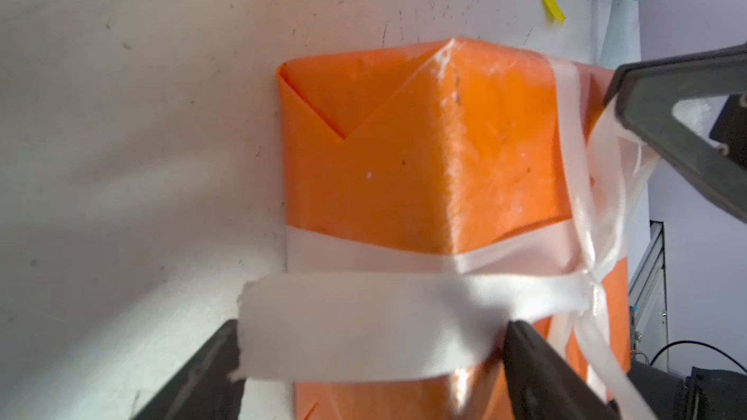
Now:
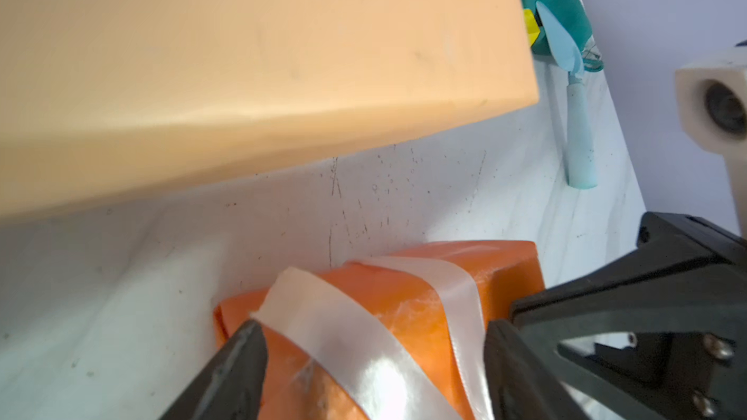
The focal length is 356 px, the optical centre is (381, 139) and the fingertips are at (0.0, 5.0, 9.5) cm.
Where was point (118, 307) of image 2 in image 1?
out of view
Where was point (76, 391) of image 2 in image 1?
[108, 55]
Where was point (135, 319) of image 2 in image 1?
[180, 10]
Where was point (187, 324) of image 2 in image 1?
[235, 44]
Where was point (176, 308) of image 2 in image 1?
[224, 21]
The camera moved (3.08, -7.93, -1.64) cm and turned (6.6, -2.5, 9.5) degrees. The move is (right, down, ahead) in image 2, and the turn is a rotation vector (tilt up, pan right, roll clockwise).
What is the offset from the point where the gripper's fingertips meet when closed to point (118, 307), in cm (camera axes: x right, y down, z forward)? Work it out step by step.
In image 1: out of view, so can't triangulate
Estimated depth: about 13.4 cm
Right of the camera: about -9.9 cm
Down from the camera: about 6.0 cm
From the fingertips = (right, down, depth) - fingertips = (-9.9, 6.0, 13.4) - (0.0, 5.0, 9.5) = (-9.9, 1.0, 3.9) cm
Would the fingertips close on that exact spot? no
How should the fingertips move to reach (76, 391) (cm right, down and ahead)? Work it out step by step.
In image 1: (108, 55)
Lens distortion: small, but non-square pixels can throw off triangulation
Estimated depth: about 12.3 cm
Right of the camera: about -10.6 cm
Down from the camera: about 8.2 cm
From the fingertips = (right, down, depth) - fingertips = (-10.6, 8.2, 12.3) - (0.0, 5.0, 9.5) = (-10.6, 3.2, 2.8) cm
Would the fingertips close on that exact spot? no
